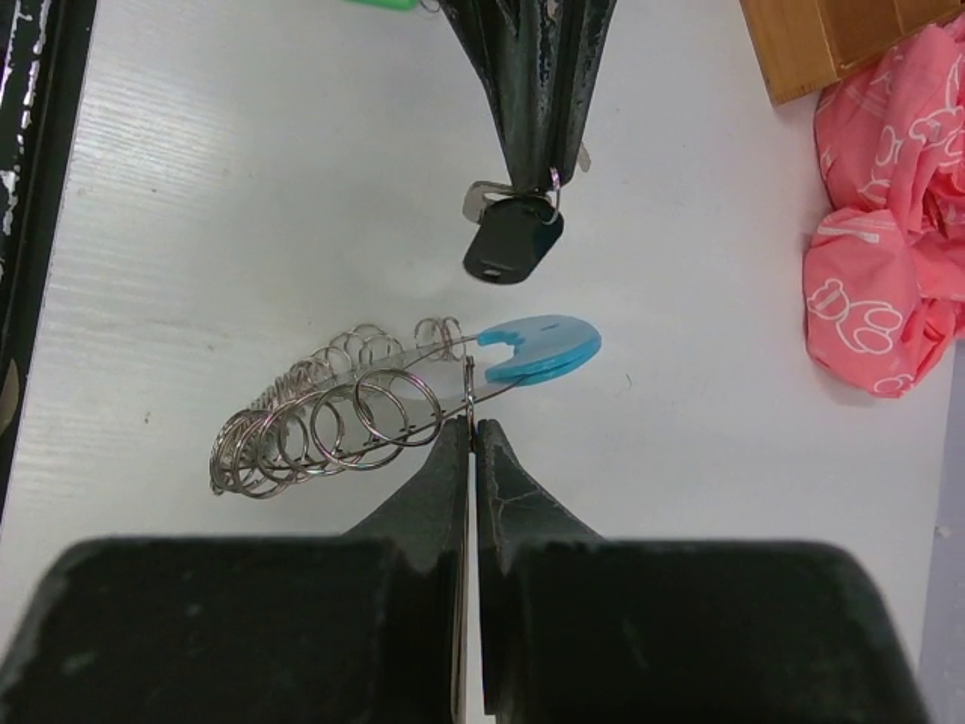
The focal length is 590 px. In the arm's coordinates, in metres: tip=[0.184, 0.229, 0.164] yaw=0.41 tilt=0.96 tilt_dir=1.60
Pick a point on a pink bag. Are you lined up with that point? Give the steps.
Pink bag: pixel (885, 257)
Going straight down, the gripper lands at: (327, 392)
Offset right in the image ≈ 0.360 m
Offset up in the image ≈ 0.082 m
Image right, in the arm's axes = (cos(yaw), sin(yaw)) = (cos(0.41), sin(0.41)) = (0.917, 0.399)
Image up, in the arm's axes = (-sin(yaw), cos(yaw)) = (-0.399, 0.917)
Move = offset right × image right + offset up × image up = 0.360 × (0.917, 0.399) + 0.082 × (-0.399, 0.917) = (0.297, 0.219) m
Goal = tip + move = (0.184, 0.229) + (0.297, 0.219) = (0.481, 0.448) m
Length of the move = √(0.297² + 0.219²) = 0.369 m
Lined up (within 0.02 m)? 0.369 ≥ 0.02, so no
